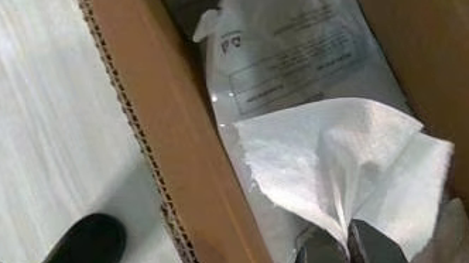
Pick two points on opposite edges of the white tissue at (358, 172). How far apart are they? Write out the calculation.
True span ≈ 4.8 cm
Opposite edges: (241, 145), (441, 191)
Span in pixels = √((441 − 241)² + (191 − 145)²) = 205 px
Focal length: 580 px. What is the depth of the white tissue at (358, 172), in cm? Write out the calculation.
Distance from the camera = focal length × true span / span in pixels = 580 × 4.8 / 205 = 13.6 cm
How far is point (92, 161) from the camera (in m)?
0.63
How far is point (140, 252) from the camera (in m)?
0.62
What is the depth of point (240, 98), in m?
0.45
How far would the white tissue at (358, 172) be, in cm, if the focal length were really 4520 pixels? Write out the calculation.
Distance from the camera = focal length × true span / span in pixels = 4520 × 4.8 / 205 = 105.8 cm
